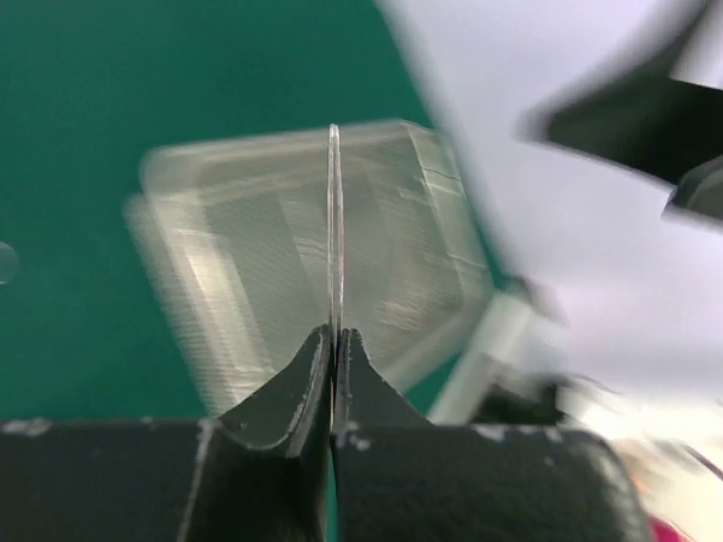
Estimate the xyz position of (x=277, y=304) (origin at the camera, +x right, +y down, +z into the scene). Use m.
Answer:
(-0.079, 0.032, 0.444)

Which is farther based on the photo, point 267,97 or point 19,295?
point 267,97

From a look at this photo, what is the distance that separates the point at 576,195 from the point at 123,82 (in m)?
0.647

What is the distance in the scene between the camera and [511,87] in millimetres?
724

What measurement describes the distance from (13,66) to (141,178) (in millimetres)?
109

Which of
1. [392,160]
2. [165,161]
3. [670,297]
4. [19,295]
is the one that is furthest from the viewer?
[670,297]

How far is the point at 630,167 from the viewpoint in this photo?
257mm

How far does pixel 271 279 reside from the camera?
44.4cm

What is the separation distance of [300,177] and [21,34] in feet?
0.808

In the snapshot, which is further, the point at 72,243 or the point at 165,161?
the point at 165,161

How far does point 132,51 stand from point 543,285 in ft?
2.271

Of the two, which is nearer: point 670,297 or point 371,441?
point 371,441

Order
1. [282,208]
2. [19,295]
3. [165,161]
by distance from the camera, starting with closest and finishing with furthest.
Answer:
1. [19,295]
2. [165,161]
3. [282,208]

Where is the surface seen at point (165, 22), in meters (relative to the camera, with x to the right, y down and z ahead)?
(-0.173, -0.220, 0.417)

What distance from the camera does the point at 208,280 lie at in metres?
0.402

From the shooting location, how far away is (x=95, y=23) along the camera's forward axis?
377 mm

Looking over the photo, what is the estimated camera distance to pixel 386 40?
62.3cm

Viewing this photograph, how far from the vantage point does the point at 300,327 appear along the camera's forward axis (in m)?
0.455

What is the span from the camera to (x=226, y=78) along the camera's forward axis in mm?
450

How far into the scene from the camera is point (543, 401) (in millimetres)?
706

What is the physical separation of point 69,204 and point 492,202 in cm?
59.5

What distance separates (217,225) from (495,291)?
434 millimetres

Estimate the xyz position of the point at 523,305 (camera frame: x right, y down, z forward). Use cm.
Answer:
(25.6, 5.5, 74.6)
